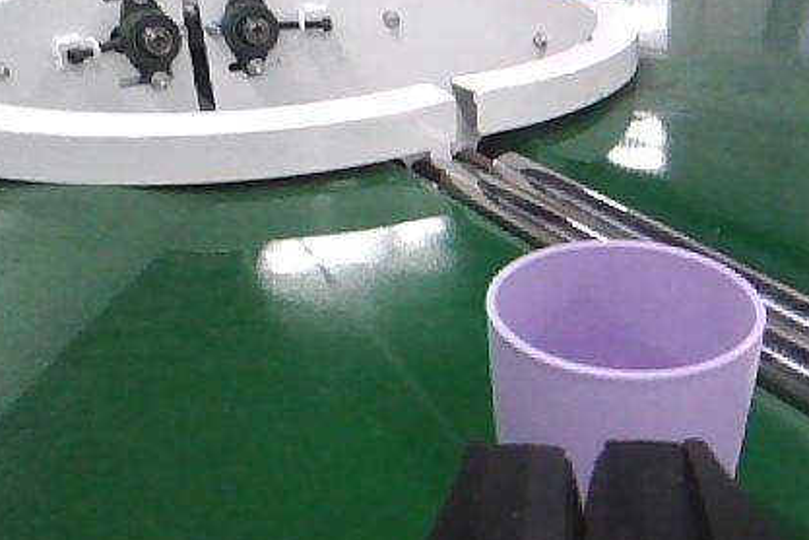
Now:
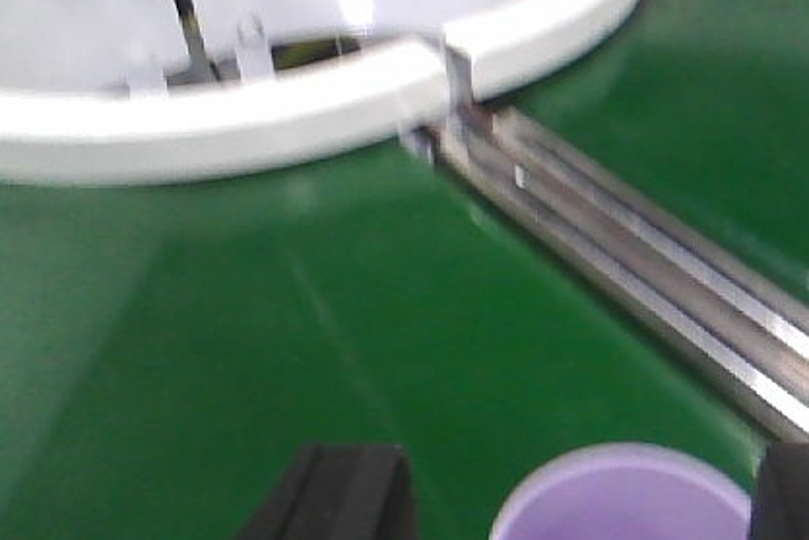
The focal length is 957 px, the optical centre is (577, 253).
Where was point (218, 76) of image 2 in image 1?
hidden
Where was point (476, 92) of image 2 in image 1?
[481, 128]
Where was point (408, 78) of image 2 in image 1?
[418, 105]
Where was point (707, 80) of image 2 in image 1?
[697, 135]
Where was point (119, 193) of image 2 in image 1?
[140, 195]
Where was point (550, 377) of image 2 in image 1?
hidden
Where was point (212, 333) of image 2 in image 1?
[219, 290]
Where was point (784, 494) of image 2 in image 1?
on the gripper
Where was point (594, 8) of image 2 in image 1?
[593, 73]
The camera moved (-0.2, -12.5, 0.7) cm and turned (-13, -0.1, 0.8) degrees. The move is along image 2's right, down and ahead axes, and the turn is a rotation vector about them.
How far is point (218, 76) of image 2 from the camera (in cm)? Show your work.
Same point in image 1: hidden, so can't triangulate
Depth ≈ 107.3 cm
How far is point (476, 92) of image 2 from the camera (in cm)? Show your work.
Same point in image 1: (481, 128)
Lens distortion: small
With the camera's turn undone = (481, 128) rotated by (13, 0.1, -0.8) degrees = (474, -102)
Parallax in y = -102 − 92 = -194 px
Pixels from centre = -102 − 253 = -355 px
Depth = (focal length × move down − pixels from centre × move ahead) ÷ parallax = (957 × (-12.5) − (-355) × 0.7) ÷ (-194) = (-11962.5 − (-248.5)) ÷ (-194) = -11714 ÷ (-194) = 60.4 cm
